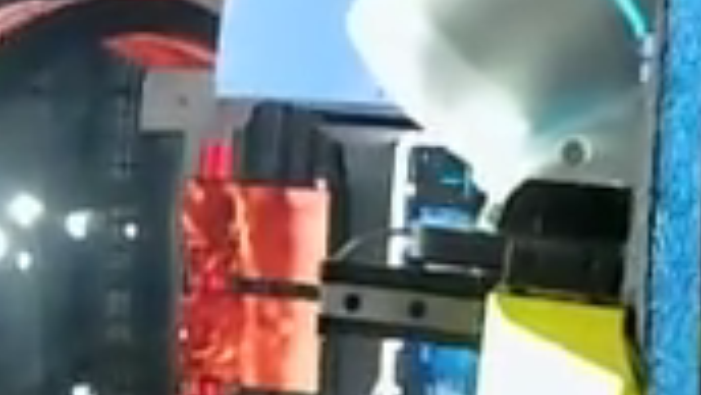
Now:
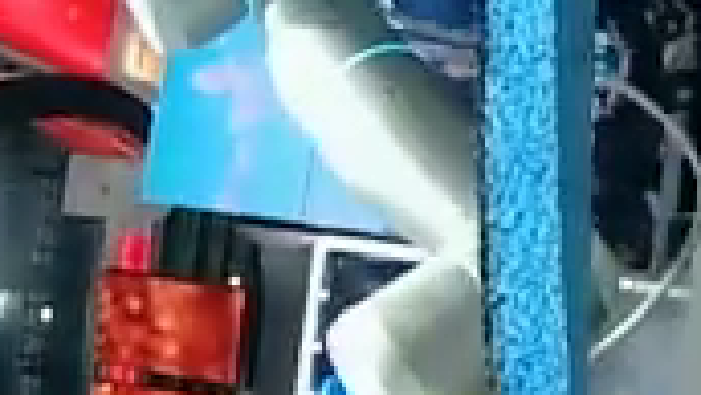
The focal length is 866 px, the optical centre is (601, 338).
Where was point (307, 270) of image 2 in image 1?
[391, 166]
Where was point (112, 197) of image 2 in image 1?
[190, 108]
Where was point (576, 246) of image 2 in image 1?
moved
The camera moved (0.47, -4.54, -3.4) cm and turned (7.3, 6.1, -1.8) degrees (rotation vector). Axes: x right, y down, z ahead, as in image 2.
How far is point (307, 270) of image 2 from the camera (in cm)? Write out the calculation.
In image 1: (391, 166)
Lens distortion: too large to triangulate
Depth by eye ≈ 653.6 cm
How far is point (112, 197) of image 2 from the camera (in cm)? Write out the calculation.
In image 1: (190, 108)
Lens distortion: too large to triangulate
Depth by eye ≈ 614.8 cm
